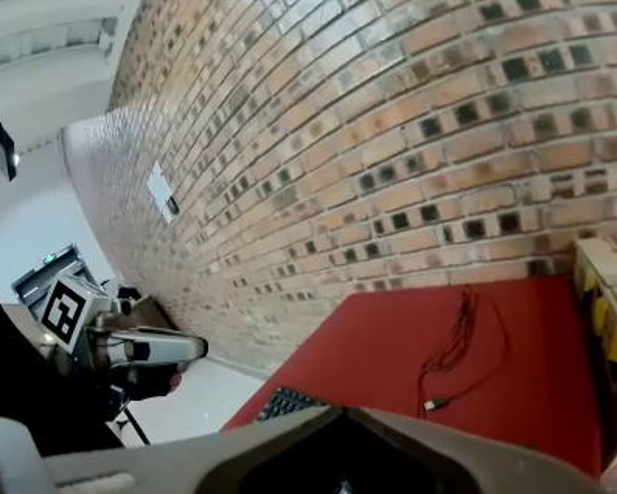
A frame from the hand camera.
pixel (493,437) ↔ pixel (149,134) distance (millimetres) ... 1696
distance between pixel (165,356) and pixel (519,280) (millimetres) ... 655
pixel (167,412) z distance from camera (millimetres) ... 2007
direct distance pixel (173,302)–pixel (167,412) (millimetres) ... 1208
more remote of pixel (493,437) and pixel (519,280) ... pixel (519,280)
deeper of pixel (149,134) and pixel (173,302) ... pixel (173,302)
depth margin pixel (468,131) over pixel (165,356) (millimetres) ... 167
